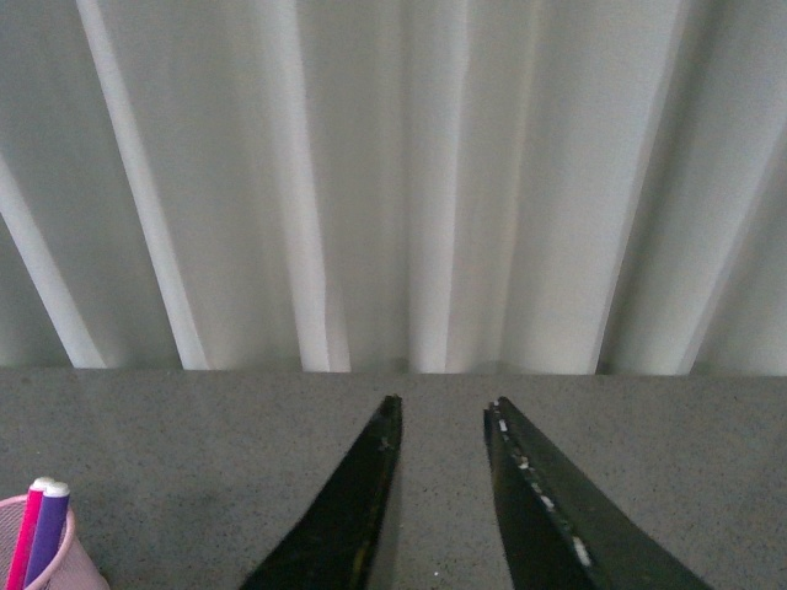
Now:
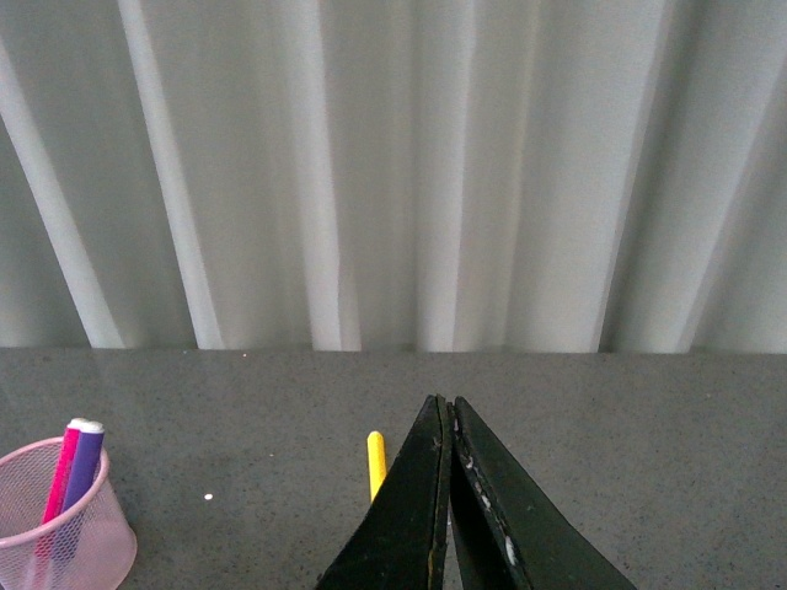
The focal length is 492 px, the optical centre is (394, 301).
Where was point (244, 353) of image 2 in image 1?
[229, 374]
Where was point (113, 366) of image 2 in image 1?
[94, 389]
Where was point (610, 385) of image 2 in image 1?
[607, 412]
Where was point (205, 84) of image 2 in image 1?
[178, 100]
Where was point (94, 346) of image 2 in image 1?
[74, 365]
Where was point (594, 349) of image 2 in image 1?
[592, 371]
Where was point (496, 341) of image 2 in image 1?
[490, 358]
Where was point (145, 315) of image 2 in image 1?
[127, 332]
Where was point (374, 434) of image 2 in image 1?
hidden
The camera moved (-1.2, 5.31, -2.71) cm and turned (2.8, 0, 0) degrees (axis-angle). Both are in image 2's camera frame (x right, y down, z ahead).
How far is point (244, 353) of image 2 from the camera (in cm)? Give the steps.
Match in image 1: (229, 374)
Lens distortion: small
Corrected for the turn = (229, 374) rotated by (-2.8, 0, 0) degrees = (228, 399)
Shift in y = 399 - 353 = 46 px
Pixels from centre = 399 - 301 = 98 px
Depth = (focal length × move down - pixels from centre × move ahead) / shift = (492 × 5.31 - 98 × (-2.71)) / 46 = (2612.52 - (-265.58)) / 46 = 2878.1 / 46 = 62.6 cm
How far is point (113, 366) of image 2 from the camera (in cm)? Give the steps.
Match in image 1: (94, 389)
Lens distortion: small
Corrected for the turn = (94, 389) rotated by (-2.8, 0, 0) degrees = (91, 414)
Shift in y = 414 - 366 = 48 px
Pixels from centre = 414 - 301 = 113 px
Depth = (focal length × move down - pixels from centre × move ahead) / shift = (492 × 5.31 - 113 × (-2.71)) / 48 = (2612.52 - (-306.23)) / 48 = 2918.75 / 48 = 60.8 cm
